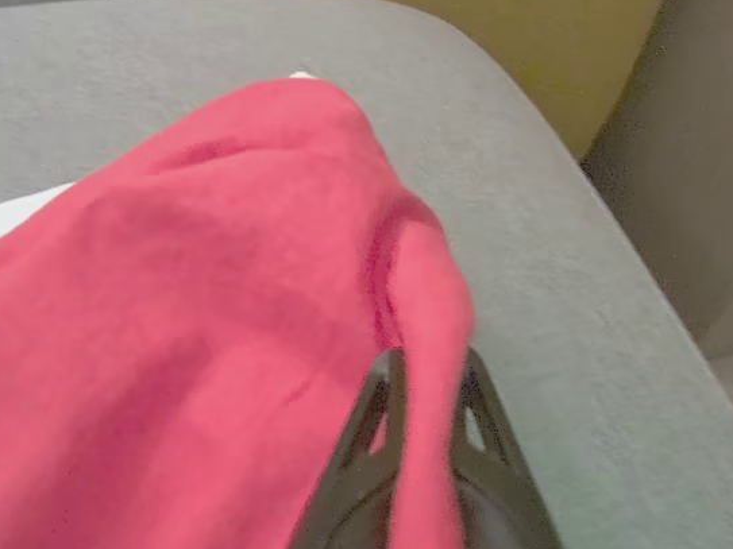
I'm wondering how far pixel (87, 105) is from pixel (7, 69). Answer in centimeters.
4.5 cm.
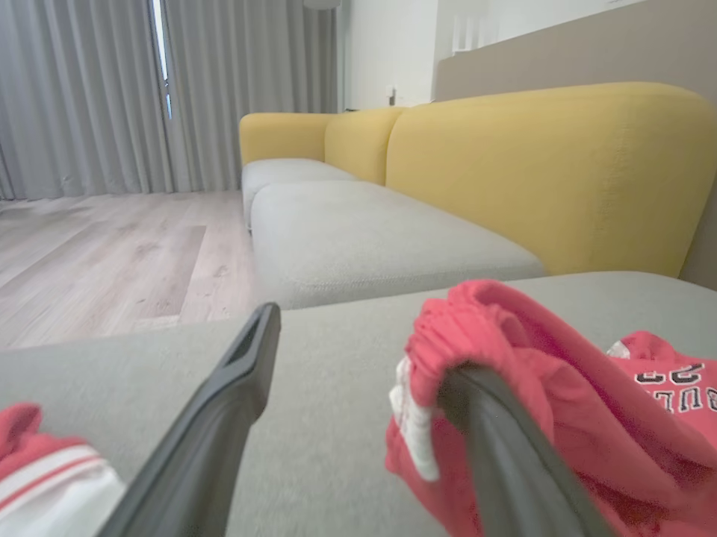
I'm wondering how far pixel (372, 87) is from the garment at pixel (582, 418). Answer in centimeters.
287.1 cm.
